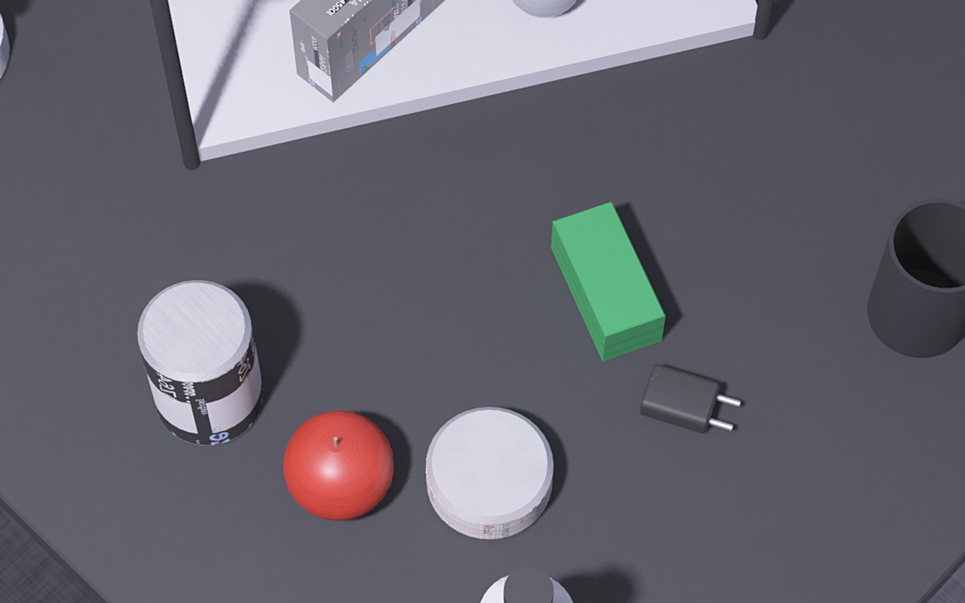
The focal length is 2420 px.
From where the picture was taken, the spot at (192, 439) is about 5 feet away.
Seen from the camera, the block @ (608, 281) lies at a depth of 5 feet.
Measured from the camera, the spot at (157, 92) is 6 feet away.
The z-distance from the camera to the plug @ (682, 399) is 5 feet.
